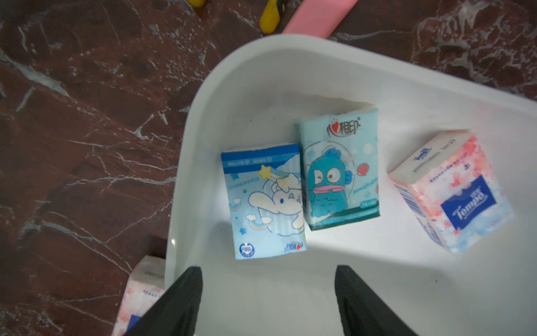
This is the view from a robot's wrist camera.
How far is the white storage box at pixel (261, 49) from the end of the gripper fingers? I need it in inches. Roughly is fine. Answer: 4 inches
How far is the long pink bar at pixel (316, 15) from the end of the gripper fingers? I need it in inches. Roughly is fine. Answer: 6 inches
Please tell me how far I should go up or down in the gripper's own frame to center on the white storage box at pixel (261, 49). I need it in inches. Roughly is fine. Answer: 4 inches up
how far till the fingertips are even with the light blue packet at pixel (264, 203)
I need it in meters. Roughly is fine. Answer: 0.04 meters
